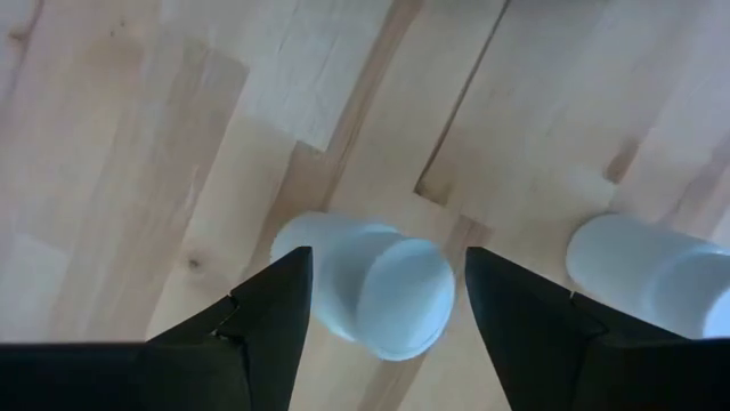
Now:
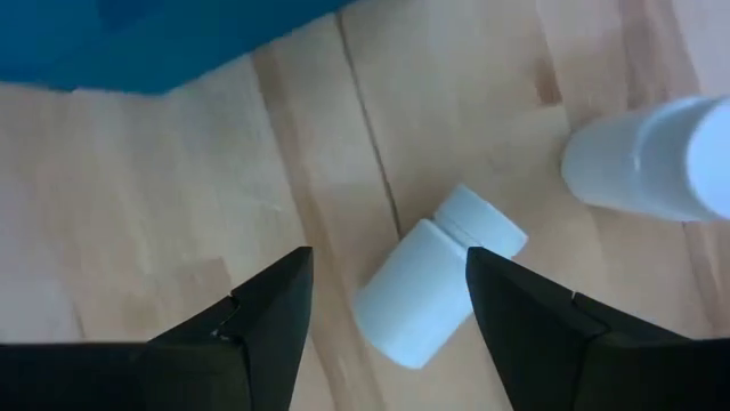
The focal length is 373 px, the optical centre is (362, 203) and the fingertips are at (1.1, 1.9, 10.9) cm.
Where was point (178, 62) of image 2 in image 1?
out of view
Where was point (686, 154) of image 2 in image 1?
[714, 303]
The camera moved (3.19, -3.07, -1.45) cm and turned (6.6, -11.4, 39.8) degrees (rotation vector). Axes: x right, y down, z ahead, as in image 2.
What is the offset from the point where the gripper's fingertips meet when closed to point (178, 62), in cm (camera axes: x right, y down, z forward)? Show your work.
Same point in image 1: out of view, so can't triangulate
Depth ≈ 15.3 cm
Right of the camera = (x − centre x) × depth ÷ focal length = (178 − 362) × 15.3 ÷ 373 = -7.5 cm
Down from the camera = (y − centre y) × depth ÷ focal length = (62 − 203) × 15.3 ÷ 373 = -5.8 cm
From the fingertips = (right, down, depth) − fingertips = (-7.5, -5.8, 15.3) − (1.1, 1.9, 10.9) = (-8.6, -7.7, 4.4) cm
If I closed now, would that point be between the fingertips? no
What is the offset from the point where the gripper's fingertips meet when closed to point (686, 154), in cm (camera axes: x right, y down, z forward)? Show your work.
Same point in image 1: (714, 303)
Lens distortion: small
Without the rotation = (714, 303) rotated by (-6.6, 11.4, -39.8) degrees = (877, 31)
Disparity in x = 877 − 686 = 191 px
Pixels from centre = 877 − 362 = 515 px
Depth = (focal length × move right − pixels from centre × move ahead) ÷ disparity = (373 × 3.19 − 515 × (-1.45)) ÷ 191 = (1189.87 − (-746.75)) ÷ 191 = 1936.62 ÷ 191 = 10.1 cm
Right of the camera = (x − centre x) × depth ÷ focal length = (686 − 362) × 10.1 ÷ 373 = 8.8 cm
Down from the camera = (y − centre y) × depth ÷ focal length = (154 − 203) × 10.1 ÷ 373 = -1.3 cm
From the fingertips = (right, down, depth) − fingertips = (8.8, -1.3, 10.1) − (1.1, 1.9, 10.9) = (7.7, -3.2, -0.8) cm
If I closed now, would that point be between the fingertips? no
